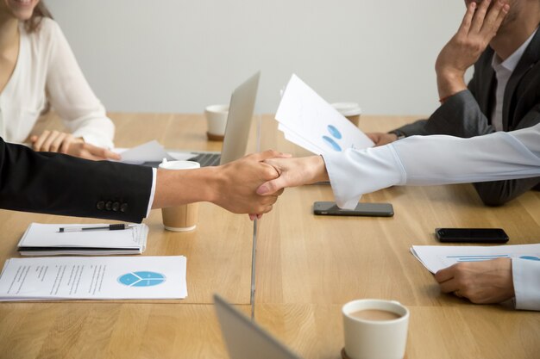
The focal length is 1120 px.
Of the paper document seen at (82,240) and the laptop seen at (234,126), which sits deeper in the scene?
laptop

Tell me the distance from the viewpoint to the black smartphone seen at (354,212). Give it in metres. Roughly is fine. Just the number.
2.0

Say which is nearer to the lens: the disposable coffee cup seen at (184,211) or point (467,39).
disposable coffee cup seen at (184,211)

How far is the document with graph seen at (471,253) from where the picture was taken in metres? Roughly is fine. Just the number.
1.8

